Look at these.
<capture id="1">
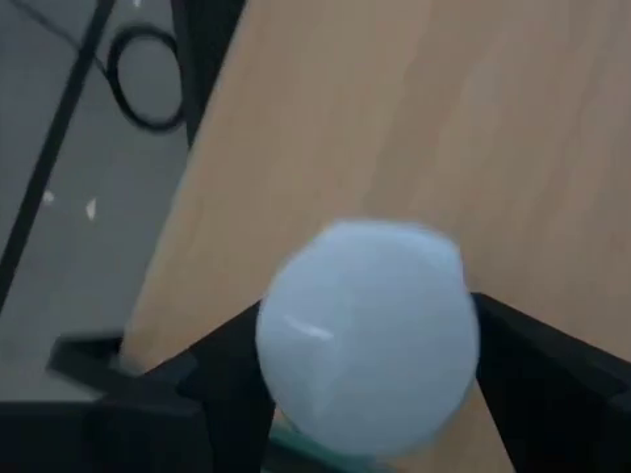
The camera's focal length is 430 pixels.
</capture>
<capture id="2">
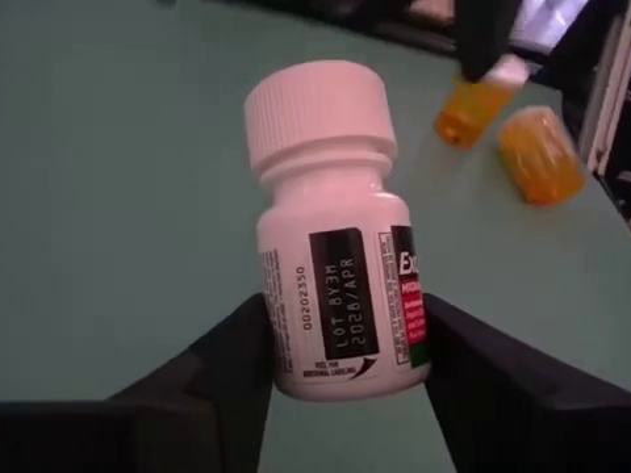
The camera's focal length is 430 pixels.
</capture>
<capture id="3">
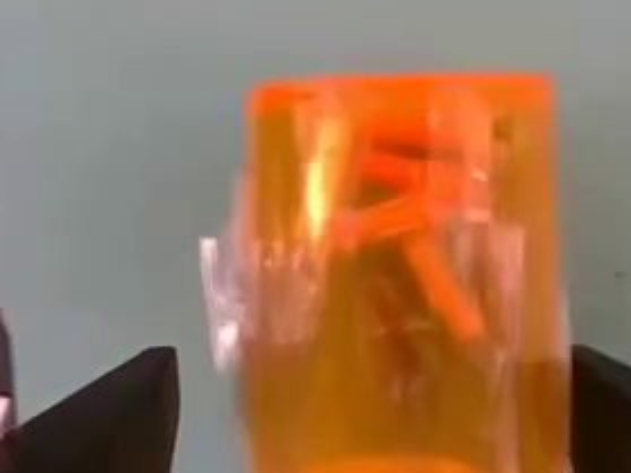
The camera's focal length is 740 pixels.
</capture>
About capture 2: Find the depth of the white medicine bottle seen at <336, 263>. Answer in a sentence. The camera is separated from the white medicine bottle seen at <336, 263> by 86 mm.
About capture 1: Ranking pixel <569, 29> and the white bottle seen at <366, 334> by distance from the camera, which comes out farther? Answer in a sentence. For pixel <569, 29> versus the white bottle seen at <366, 334>, the deeper object is pixel <569, 29>.
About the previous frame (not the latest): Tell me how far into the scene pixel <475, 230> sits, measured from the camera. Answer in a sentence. Seen from the camera, pixel <475, 230> lies at a depth of 297 mm.
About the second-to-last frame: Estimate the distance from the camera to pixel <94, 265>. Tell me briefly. From the lens, pixel <94, 265> is about 212 mm away.
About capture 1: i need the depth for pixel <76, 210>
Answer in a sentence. From where the picture was taken, pixel <76, 210> is about 1471 mm away.
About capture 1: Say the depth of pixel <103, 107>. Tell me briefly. Looking through the camera, pixel <103, 107> is about 1503 mm away.
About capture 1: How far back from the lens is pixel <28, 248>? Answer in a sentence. Relative to the camera, pixel <28, 248> sits at a depth of 1503 mm.
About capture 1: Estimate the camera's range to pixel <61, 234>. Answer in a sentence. From where the picture was taken, pixel <61, 234> is about 1474 mm away.
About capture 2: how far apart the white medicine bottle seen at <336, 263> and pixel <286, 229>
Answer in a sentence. In the real scene, the white medicine bottle seen at <336, 263> and pixel <286, 229> are separated by 13 mm, point to point.
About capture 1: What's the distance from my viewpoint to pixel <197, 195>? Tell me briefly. Pixel <197, 195> appears at a camera distance of 179 mm.
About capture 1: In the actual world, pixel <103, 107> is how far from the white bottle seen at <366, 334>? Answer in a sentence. Pixel <103, 107> and the white bottle seen at <366, 334> are 1673 mm apart.
